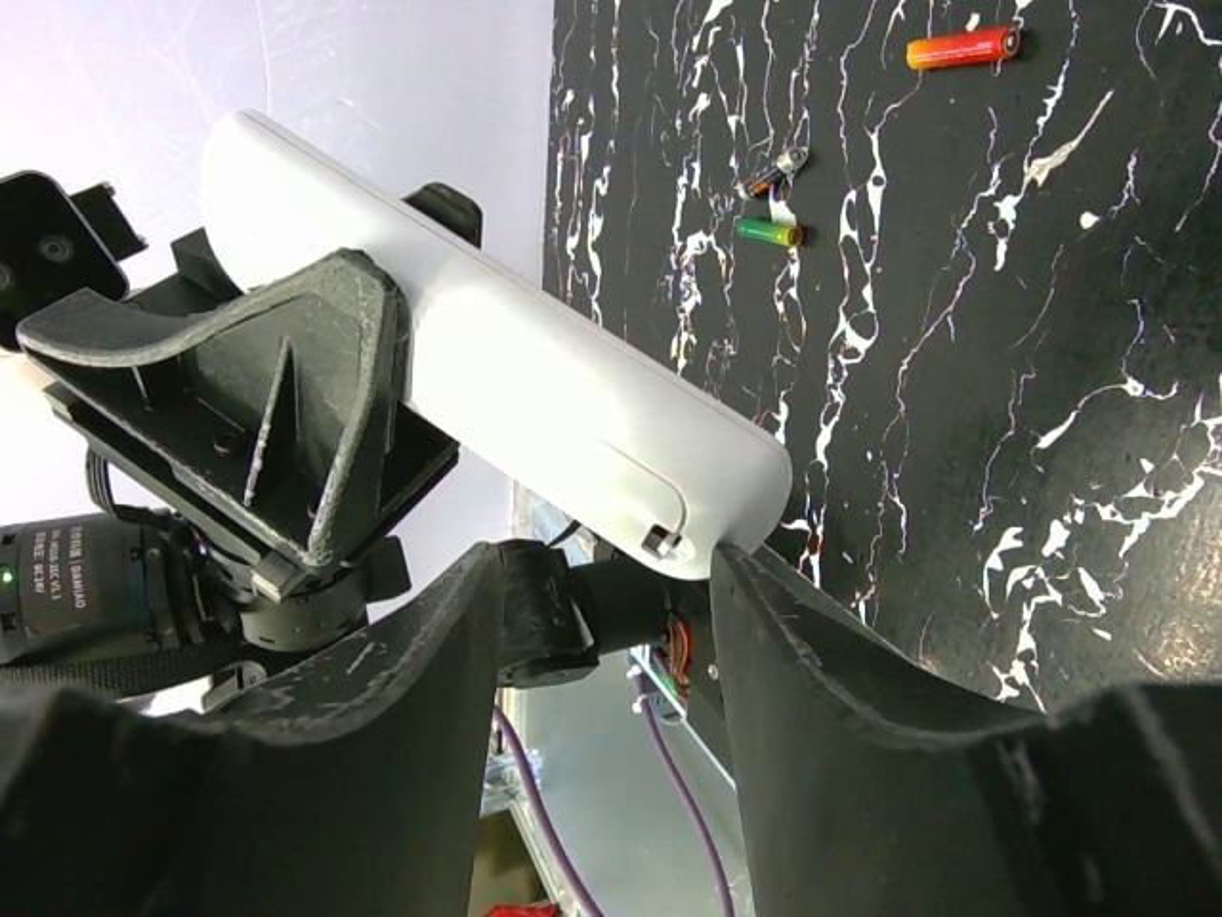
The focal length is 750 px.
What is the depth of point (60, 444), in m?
0.596
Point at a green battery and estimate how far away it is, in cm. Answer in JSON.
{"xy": [760, 230], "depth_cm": 38.4}
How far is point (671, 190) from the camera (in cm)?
46.8
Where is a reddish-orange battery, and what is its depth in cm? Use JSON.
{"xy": [986, 46], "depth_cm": 26.2}
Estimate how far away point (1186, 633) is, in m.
0.235
